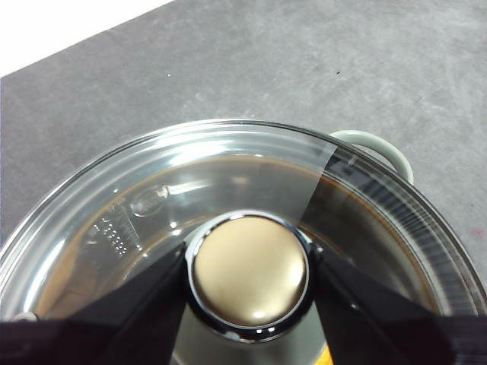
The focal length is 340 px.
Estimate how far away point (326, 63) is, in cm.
47.9
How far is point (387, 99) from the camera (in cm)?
44.3
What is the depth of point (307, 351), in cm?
12.6
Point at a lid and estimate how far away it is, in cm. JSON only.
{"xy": [122, 212], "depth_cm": 20.9}
